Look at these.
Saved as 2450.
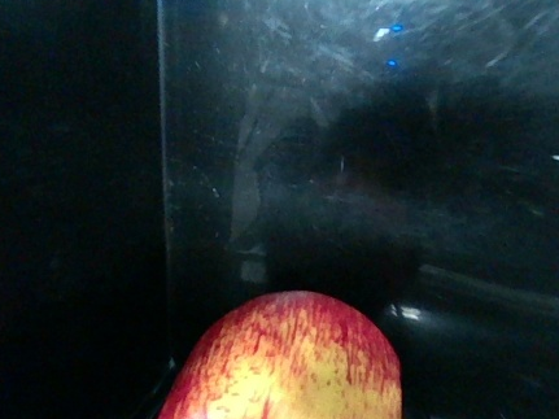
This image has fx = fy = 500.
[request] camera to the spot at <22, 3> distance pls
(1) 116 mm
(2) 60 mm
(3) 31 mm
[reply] 1
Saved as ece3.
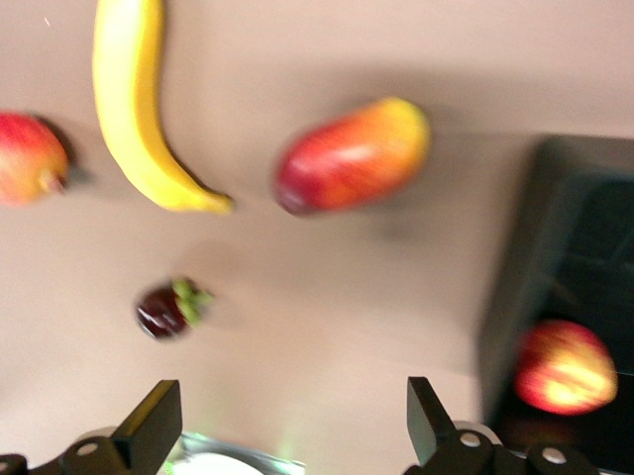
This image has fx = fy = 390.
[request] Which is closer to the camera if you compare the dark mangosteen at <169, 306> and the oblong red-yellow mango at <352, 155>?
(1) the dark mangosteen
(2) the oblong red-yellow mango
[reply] 2
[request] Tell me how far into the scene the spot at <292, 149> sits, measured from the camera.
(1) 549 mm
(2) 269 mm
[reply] 2
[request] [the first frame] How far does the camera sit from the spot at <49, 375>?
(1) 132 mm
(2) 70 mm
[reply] 1
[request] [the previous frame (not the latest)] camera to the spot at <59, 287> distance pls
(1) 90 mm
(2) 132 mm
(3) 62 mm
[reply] 2
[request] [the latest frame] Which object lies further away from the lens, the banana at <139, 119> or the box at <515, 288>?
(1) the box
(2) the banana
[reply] 2
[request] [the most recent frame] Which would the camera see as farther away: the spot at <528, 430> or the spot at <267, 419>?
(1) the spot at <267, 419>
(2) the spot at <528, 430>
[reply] 1
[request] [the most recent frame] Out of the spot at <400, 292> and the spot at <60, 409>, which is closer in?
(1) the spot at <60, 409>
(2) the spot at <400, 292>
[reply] 2
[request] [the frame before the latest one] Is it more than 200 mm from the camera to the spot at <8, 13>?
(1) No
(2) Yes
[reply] 1
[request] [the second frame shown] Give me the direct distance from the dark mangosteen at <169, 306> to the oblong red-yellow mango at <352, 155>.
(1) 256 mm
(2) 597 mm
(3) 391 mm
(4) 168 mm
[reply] 1
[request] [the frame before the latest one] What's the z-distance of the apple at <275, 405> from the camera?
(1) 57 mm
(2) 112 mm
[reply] 2
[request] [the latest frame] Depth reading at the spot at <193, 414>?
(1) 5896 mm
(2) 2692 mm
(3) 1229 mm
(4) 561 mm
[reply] 4
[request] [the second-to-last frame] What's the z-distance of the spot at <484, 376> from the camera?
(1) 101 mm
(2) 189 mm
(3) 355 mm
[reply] 2
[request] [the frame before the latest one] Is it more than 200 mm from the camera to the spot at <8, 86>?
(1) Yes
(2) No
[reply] 2
